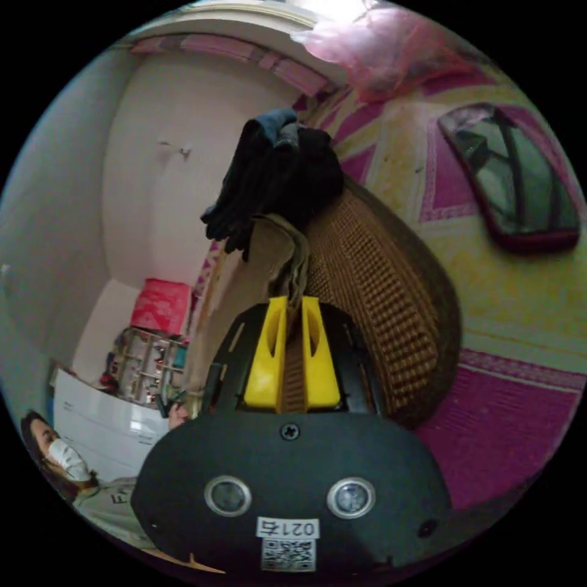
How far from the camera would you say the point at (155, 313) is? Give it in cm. 224.3 centimetres
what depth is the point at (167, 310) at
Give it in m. 2.354 metres
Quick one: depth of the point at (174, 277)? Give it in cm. 247.8 centimetres
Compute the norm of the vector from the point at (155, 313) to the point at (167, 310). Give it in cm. 20.9 centimetres
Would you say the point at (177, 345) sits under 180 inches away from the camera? yes
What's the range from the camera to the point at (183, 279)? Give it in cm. 254.3 centimetres
